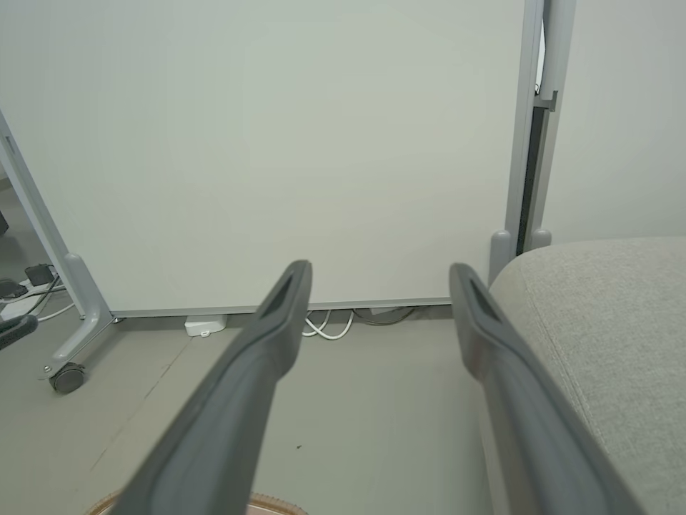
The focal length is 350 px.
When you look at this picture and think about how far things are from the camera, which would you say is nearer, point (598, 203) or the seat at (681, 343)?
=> seat at (681, 343)
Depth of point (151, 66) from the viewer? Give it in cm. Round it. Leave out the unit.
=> 62
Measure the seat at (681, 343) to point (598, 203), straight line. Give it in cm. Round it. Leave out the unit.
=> 49
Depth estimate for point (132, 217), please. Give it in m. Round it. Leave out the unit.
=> 0.78
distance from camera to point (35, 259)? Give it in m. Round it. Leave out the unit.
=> 1.49
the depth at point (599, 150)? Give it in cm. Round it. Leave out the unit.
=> 57
